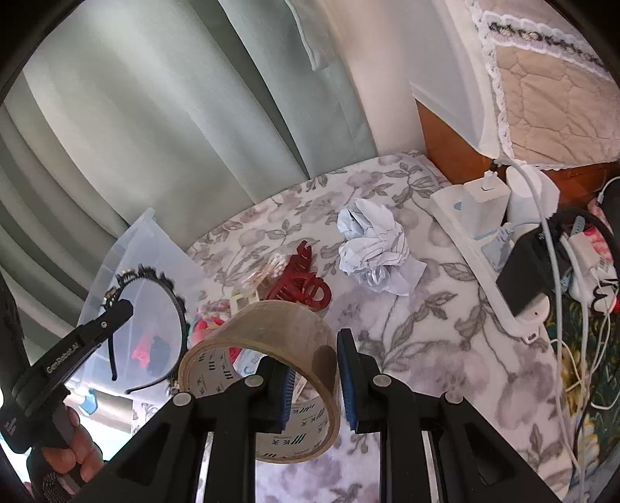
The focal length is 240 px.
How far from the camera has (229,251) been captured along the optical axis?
41.6 cm

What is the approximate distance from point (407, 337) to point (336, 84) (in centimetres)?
35.0

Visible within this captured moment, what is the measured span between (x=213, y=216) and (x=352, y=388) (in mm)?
456

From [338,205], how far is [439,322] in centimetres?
22.8

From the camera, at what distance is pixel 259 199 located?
42.5cm

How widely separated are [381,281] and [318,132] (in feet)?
0.831

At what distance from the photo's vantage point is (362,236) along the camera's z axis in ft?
0.699

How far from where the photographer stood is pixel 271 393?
75 mm

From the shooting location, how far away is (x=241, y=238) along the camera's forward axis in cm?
42.1

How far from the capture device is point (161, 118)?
0.258 meters

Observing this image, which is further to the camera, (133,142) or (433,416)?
(133,142)

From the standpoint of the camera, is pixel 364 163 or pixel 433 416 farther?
pixel 364 163

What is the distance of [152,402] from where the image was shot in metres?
0.233

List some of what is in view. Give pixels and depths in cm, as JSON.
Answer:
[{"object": "tape roll", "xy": [284, 327], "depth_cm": 10.3}]

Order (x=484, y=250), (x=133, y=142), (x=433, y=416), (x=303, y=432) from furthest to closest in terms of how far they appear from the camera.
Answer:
(x=133, y=142) > (x=484, y=250) > (x=303, y=432) > (x=433, y=416)

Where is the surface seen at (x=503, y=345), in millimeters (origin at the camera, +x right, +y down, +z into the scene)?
(168, 65, 156)

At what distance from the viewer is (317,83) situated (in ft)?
0.857

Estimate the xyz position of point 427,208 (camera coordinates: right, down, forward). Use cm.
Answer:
(14.5, -8.3, 27.5)
